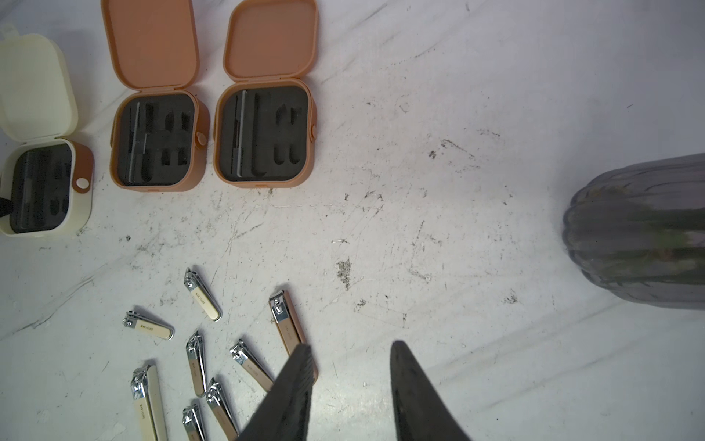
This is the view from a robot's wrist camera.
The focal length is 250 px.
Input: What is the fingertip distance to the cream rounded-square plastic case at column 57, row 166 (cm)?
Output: 43 cm
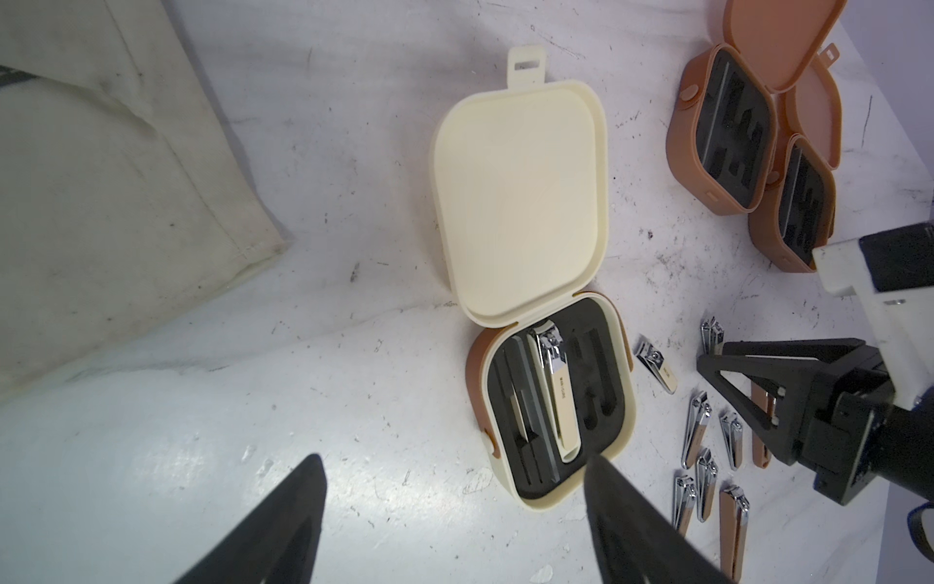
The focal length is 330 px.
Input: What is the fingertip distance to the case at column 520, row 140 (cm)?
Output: 15 cm
